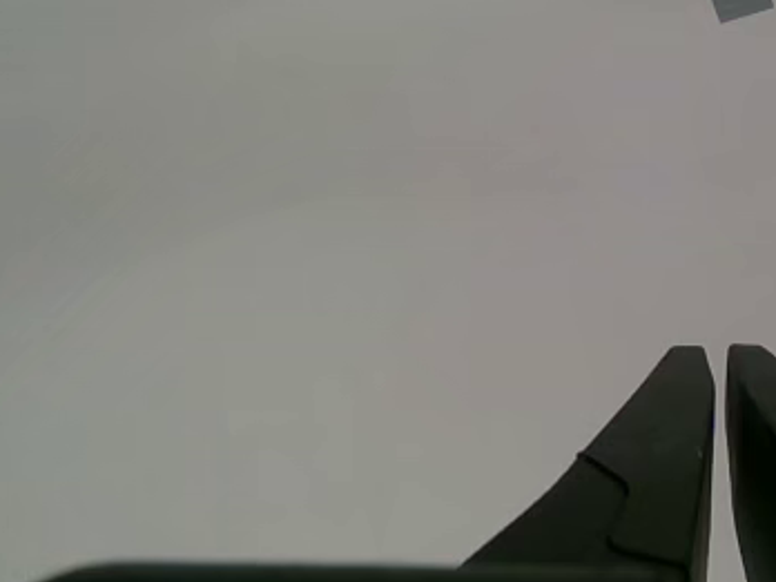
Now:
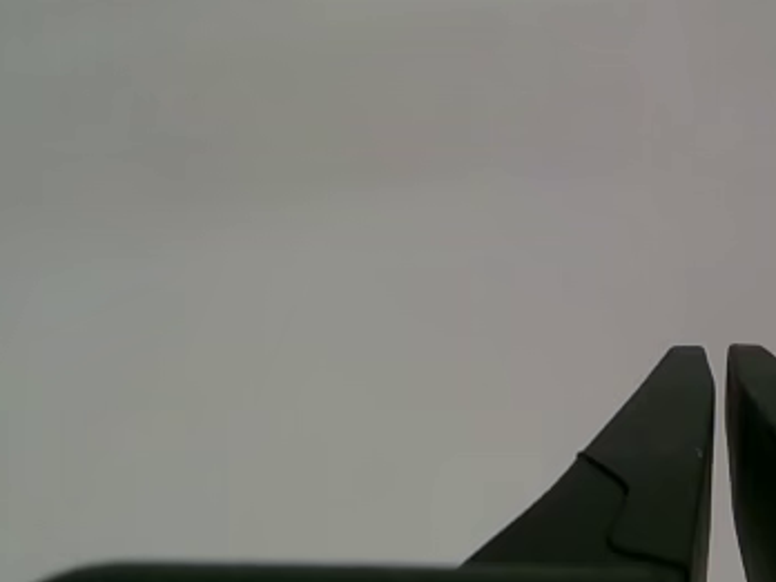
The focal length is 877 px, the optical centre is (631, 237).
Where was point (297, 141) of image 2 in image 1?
out of view
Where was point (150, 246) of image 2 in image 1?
out of view
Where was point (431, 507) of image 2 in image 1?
[171, 530]
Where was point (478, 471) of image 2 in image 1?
[213, 486]
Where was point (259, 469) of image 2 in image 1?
out of view
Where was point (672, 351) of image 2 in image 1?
on the gripper
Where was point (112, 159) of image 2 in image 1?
out of view
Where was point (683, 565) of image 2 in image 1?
on the gripper
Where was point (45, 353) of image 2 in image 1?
out of view
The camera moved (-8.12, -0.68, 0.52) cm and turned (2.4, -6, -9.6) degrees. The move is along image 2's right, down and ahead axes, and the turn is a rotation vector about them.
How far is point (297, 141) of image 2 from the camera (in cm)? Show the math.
Match in image 1: out of view, so can't triangulate
Depth ≈ 38.1 cm
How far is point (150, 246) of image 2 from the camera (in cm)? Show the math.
Match in image 1: out of view, so can't triangulate
Depth ≈ 38.0 cm
